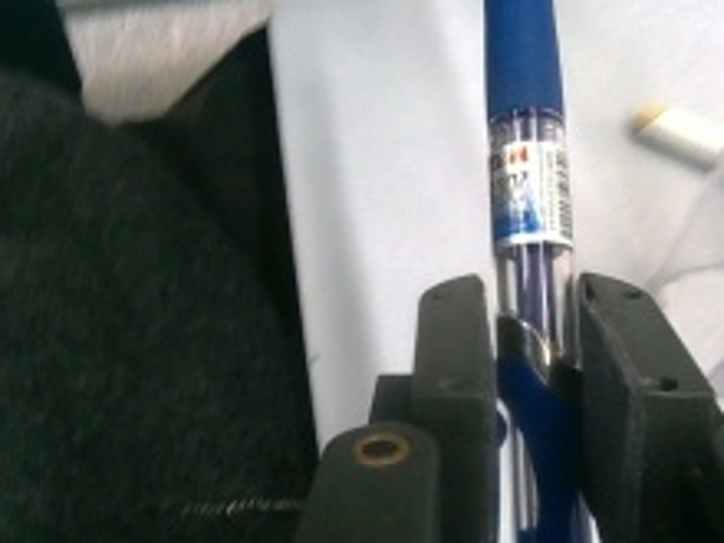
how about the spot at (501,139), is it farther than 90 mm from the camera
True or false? true
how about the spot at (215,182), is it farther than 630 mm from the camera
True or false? false
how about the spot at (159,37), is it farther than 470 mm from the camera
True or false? true
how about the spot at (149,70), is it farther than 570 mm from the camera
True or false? true
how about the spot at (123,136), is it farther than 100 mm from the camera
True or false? true
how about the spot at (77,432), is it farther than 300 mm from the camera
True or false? false
